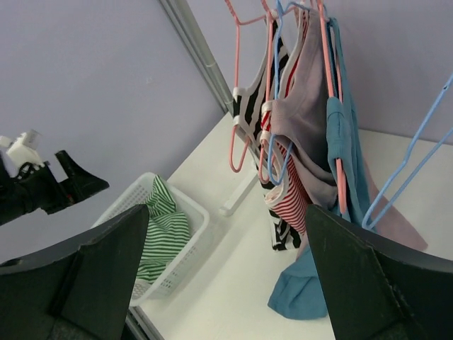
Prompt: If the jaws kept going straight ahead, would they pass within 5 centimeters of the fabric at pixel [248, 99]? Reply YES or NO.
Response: NO.

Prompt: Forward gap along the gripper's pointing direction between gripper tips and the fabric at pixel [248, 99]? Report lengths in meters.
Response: 0.270

